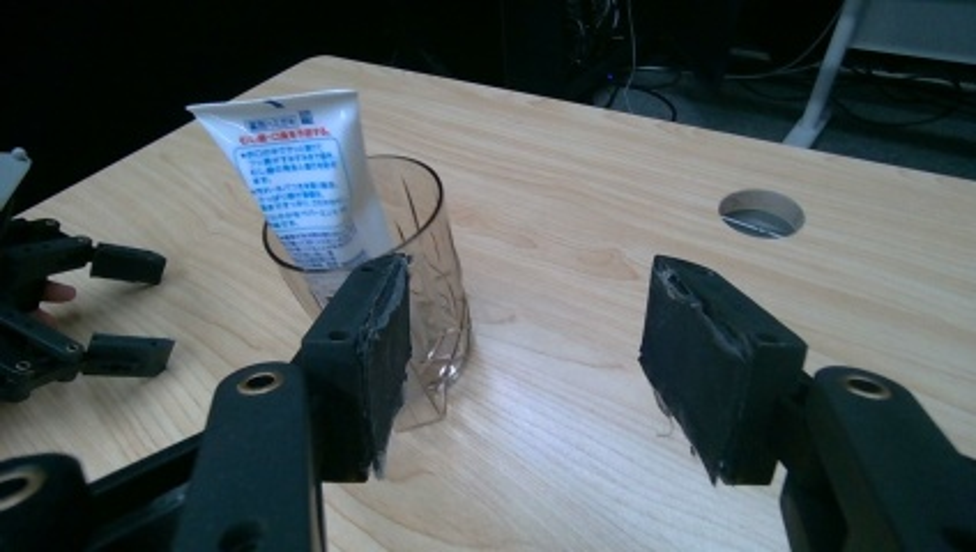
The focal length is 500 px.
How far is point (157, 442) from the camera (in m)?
0.259
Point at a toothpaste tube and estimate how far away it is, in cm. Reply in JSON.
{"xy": [288, 139], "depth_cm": 17.5}
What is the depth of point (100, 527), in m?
0.061
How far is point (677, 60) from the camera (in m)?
1.801
